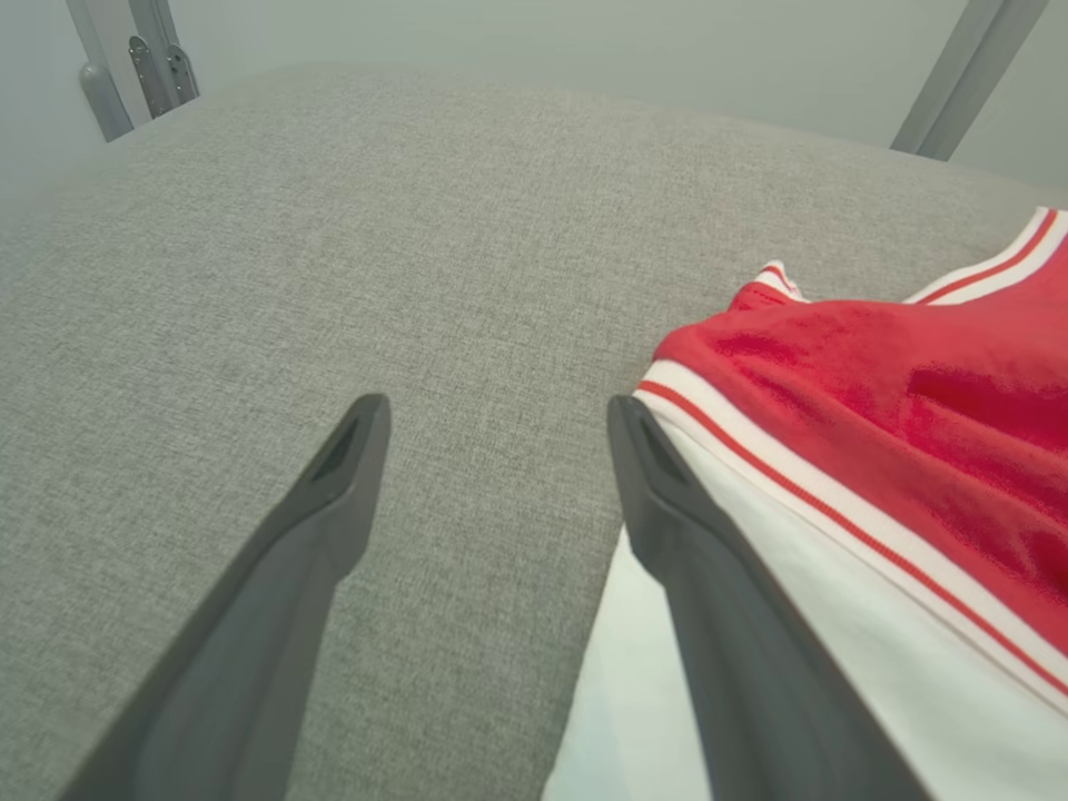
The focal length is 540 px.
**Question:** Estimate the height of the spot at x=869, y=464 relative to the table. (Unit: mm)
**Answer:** approximately 15 mm

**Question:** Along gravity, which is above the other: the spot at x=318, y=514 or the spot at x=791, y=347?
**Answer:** the spot at x=318, y=514

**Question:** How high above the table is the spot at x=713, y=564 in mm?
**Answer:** approximately 68 mm

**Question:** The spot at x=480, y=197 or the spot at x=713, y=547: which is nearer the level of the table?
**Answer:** the spot at x=480, y=197

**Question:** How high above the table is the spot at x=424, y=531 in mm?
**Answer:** approximately 0 mm

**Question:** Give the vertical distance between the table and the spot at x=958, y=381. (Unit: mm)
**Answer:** approximately 16 mm

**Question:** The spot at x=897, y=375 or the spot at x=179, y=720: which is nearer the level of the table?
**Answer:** the spot at x=897, y=375

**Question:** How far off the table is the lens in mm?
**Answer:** approximately 136 mm

